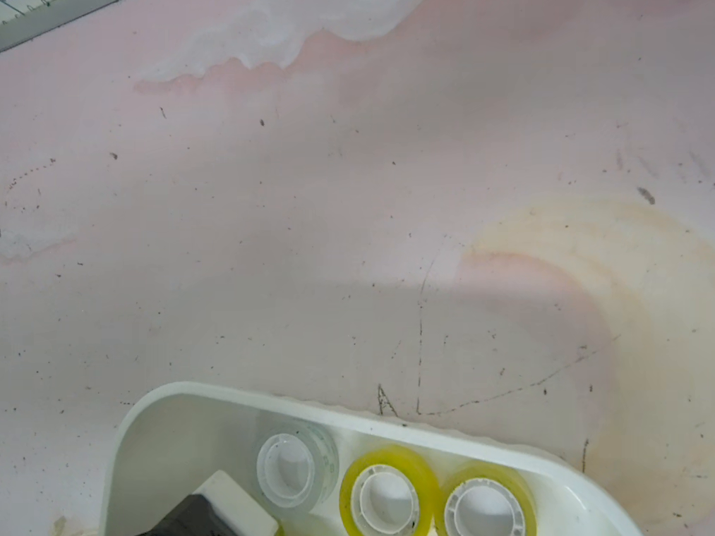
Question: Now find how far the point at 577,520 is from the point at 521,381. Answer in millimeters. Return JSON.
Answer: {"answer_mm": 63}

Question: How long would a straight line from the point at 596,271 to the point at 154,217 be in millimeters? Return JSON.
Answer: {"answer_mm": 278}

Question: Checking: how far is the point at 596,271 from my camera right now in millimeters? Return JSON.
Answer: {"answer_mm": 224}

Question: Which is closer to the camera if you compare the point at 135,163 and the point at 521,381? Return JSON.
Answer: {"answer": "point at 521,381"}

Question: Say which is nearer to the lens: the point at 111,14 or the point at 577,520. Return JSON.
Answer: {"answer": "point at 577,520"}

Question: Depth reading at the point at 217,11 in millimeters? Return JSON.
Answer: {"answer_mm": 334}

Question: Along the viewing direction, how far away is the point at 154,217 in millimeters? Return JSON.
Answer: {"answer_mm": 333}

